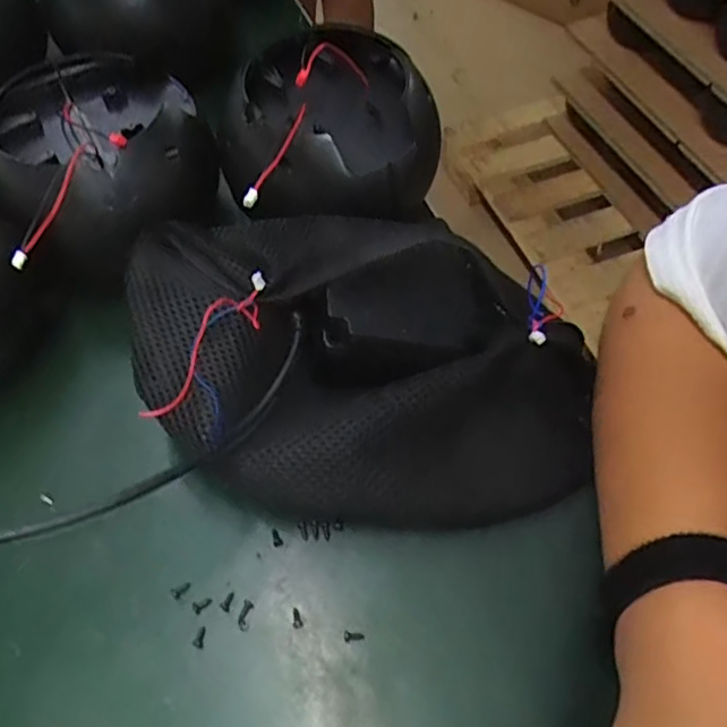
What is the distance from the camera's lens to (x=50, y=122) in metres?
0.39

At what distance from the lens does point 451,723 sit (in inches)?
11.69

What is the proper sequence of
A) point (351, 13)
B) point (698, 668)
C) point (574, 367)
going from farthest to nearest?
point (351, 13), point (574, 367), point (698, 668)

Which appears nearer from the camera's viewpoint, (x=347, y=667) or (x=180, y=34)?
(x=347, y=667)

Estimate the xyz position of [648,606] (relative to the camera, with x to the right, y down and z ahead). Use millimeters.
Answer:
(103, 88, 248)

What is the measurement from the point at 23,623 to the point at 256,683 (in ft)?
0.38

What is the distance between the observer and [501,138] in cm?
130.6

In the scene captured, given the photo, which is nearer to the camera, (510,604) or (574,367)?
(510,604)

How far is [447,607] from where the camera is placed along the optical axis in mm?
321

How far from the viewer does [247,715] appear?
11.72 inches

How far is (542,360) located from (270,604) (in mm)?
183

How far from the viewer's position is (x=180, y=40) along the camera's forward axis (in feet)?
1.60

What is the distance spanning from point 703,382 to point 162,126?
0.31 metres

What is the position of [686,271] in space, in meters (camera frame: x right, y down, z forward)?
(0.149, -0.042, 0.315)

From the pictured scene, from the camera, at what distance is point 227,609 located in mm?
321

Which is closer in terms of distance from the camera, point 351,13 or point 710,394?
point 710,394

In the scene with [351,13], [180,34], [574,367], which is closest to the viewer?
[574,367]

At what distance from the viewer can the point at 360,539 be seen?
13.29 inches

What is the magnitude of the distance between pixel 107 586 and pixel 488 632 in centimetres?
18.1

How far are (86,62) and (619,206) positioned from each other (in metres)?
0.95

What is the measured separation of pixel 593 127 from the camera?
1136 mm

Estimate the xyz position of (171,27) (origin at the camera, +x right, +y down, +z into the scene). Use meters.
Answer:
(-0.135, -0.235, 0.480)

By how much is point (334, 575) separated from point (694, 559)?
0.16 metres
